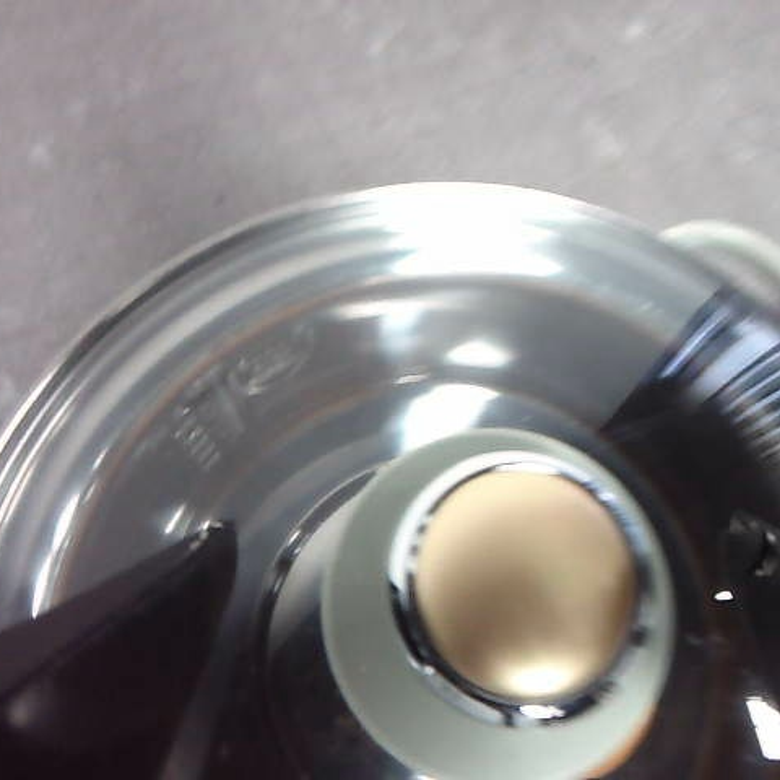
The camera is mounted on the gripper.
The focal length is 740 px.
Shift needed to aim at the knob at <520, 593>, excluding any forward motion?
right by 0.007 m, down by 0.008 m
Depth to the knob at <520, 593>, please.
approx. 0.130 m
